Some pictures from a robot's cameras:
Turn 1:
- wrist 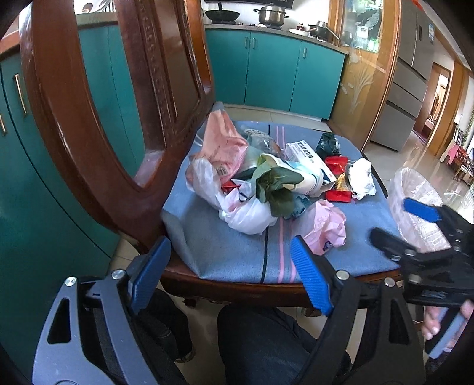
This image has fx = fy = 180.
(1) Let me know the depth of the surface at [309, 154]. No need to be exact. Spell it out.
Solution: thirty-two centimetres
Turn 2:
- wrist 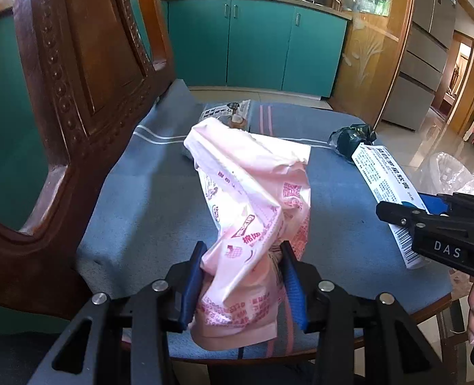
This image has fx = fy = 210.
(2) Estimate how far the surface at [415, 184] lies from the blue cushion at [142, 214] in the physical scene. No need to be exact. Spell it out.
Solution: one hundred forty-four centimetres
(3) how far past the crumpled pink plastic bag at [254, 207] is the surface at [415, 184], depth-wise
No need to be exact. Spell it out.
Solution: eighty-five centimetres
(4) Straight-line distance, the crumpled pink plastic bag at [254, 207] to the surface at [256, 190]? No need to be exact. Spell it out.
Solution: one centimetre
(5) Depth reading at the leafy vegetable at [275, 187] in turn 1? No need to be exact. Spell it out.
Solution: eighteen centimetres
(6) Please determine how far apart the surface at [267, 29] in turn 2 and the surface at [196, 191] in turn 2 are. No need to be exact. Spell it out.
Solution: one hundred forty-four centimetres
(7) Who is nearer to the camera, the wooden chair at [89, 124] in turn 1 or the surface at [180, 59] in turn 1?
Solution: the wooden chair at [89, 124] in turn 1
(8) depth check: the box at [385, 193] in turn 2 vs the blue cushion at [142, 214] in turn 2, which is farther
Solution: the blue cushion
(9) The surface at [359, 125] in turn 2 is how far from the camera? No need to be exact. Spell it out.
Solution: twenty-six centimetres
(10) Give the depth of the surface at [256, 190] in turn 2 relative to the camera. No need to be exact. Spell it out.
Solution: eleven centimetres
